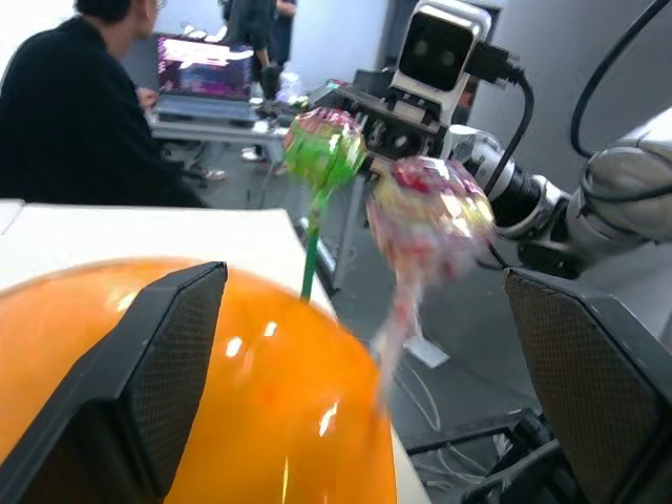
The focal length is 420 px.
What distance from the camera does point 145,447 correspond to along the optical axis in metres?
0.06

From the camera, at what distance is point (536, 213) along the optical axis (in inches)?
14.57

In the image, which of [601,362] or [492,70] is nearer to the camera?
[601,362]

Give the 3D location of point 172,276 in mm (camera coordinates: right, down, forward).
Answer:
(-34, 5, 86)

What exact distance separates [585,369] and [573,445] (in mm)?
15

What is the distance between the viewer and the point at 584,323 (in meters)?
0.07

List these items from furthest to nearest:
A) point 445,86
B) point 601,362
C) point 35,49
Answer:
point 35,49 > point 445,86 > point 601,362

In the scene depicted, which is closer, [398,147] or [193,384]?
[193,384]

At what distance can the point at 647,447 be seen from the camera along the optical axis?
0.192ft

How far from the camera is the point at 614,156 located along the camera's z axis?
0.955 ft

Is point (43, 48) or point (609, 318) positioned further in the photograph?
point (43, 48)

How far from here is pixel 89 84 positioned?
33.34 inches

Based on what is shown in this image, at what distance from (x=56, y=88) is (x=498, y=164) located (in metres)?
0.91

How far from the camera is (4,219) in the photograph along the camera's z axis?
0.57 metres

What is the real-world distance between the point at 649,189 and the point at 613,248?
7.0 cm

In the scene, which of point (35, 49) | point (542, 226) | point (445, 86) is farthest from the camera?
point (35, 49)

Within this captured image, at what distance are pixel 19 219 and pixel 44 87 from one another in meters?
0.42

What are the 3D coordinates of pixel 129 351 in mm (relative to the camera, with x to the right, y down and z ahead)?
(-31, 15, 61)

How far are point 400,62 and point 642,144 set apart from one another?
17.7 cm

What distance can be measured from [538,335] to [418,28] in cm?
20.4

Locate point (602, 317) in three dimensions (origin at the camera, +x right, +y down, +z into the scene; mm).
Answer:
(45, 11, 70)

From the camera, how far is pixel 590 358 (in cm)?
6.8

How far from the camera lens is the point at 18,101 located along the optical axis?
84.3 centimetres
